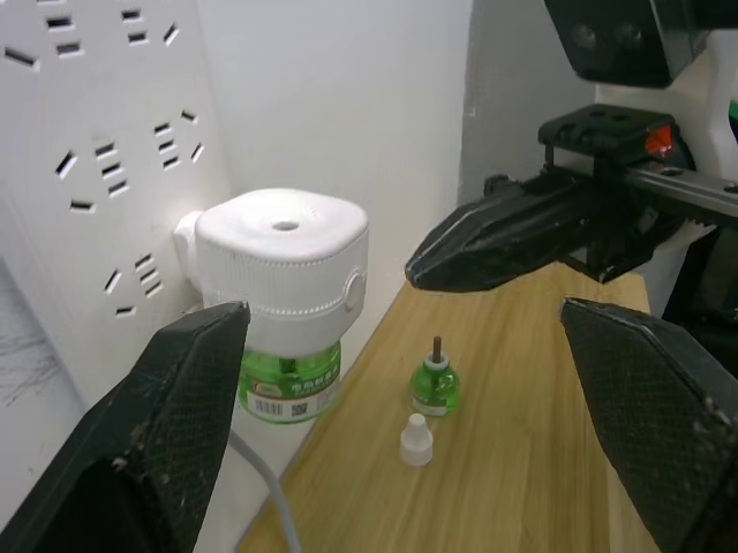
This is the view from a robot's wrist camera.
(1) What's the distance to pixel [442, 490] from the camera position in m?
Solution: 0.322 m
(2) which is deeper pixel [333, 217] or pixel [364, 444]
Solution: pixel [364, 444]
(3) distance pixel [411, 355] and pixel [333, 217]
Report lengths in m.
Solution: 0.309 m
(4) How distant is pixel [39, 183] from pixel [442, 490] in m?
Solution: 0.304 m
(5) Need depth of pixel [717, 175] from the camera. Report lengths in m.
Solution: 0.154 m
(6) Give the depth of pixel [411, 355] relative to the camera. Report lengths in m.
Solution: 0.445 m
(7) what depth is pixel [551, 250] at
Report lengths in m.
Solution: 0.156 m
